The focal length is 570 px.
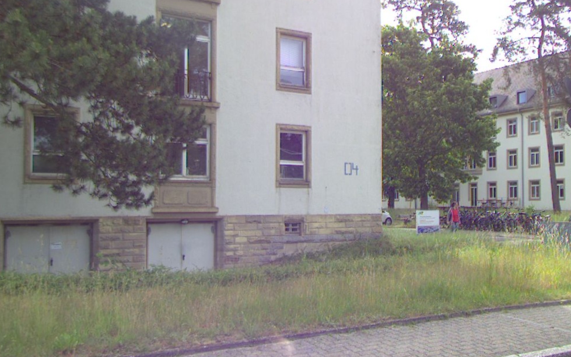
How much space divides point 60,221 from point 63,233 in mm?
366

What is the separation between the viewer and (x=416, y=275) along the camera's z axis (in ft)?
28.4

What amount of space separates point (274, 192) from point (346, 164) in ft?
11.2

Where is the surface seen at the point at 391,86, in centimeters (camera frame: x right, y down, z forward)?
(697, -585, 3777)

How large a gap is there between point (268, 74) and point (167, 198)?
18.9ft

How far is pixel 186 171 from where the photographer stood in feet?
64.5

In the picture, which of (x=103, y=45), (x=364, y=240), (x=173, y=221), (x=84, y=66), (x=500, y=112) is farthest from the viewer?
(x=500, y=112)

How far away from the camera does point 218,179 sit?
20044 millimetres

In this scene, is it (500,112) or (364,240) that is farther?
(500,112)

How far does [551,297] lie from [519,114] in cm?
6148

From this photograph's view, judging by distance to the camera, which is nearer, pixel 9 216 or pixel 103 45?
pixel 103 45

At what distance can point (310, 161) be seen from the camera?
71.9ft

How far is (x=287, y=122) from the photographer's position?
21435 millimetres

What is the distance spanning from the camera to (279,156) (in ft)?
70.4

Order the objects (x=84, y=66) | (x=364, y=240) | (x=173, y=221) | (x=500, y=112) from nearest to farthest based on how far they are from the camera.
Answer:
(x=84, y=66) < (x=173, y=221) < (x=364, y=240) < (x=500, y=112)

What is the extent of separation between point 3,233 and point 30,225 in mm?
741

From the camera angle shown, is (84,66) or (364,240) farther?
(364,240)

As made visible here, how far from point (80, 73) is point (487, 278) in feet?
22.0

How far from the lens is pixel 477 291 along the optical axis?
793 centimetres

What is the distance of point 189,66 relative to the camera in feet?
63.8

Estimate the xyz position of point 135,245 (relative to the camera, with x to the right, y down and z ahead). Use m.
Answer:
(-4.81, 2.06, 18.53)

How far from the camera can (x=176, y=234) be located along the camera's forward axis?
773 inches

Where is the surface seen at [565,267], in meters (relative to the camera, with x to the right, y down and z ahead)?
(4.70, 1.44, 9.53)
